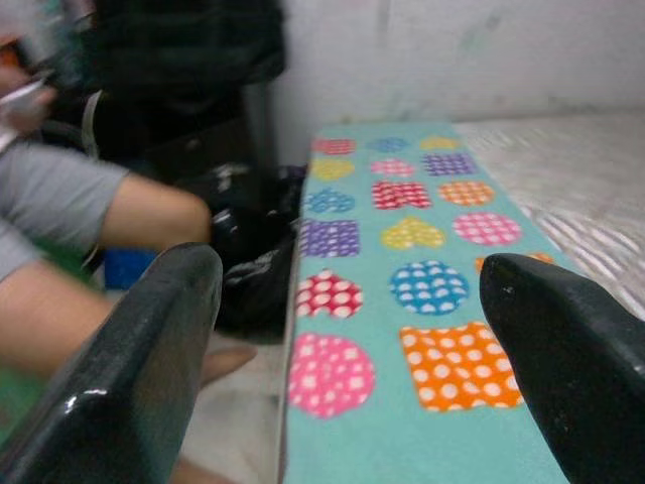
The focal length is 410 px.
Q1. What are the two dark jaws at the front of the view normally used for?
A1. They are normally used for gripping and picking things up.

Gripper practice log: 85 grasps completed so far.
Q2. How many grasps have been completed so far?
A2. 85 grasps

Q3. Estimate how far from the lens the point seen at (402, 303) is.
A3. 649 millimeters

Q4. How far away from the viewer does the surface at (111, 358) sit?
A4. 57 millimeters

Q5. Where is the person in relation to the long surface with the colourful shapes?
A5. The person is next to it, on its left side.

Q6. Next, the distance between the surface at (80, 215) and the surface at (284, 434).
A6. 550 millimeters

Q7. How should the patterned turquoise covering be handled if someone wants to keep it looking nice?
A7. Gently, with clean hands or grippers.

